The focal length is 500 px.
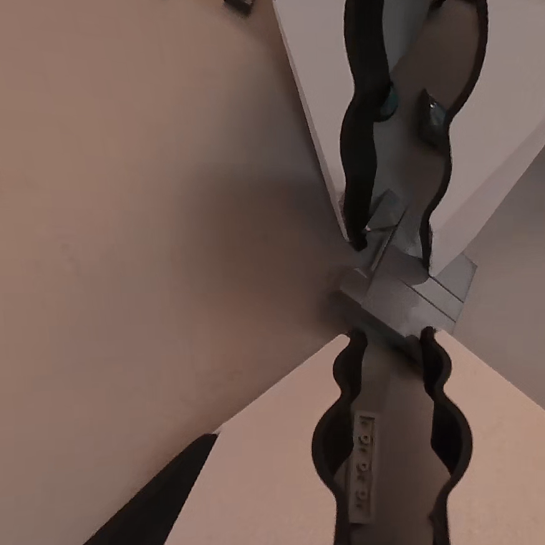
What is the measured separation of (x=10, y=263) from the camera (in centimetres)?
14.0

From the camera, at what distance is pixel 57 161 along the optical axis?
0.506ft

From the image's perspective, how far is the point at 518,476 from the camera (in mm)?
71

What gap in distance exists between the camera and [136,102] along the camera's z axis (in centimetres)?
16.8

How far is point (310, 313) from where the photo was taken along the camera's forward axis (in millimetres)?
155

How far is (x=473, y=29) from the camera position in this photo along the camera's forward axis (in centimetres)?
22.6

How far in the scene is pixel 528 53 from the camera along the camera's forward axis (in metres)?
0.102

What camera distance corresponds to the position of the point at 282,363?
0.146 metres
